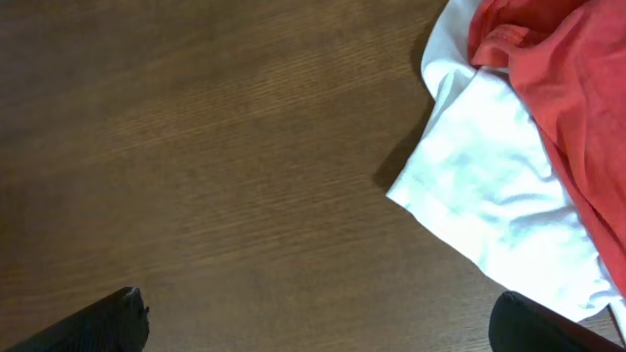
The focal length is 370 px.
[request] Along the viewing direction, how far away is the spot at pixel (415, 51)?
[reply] 251mm
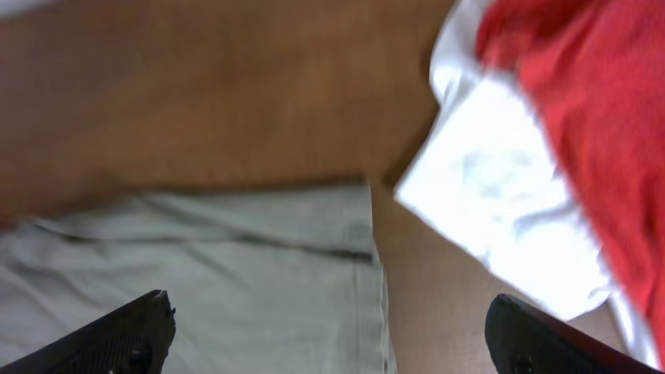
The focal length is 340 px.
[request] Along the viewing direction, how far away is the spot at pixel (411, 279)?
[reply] 238mm
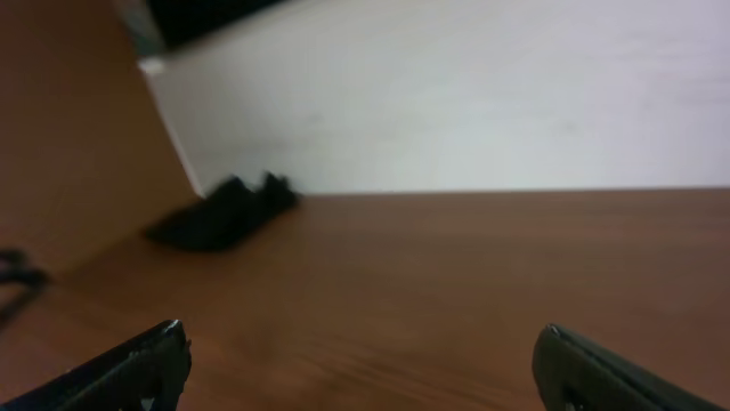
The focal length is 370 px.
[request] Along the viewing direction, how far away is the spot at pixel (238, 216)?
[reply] 748mm
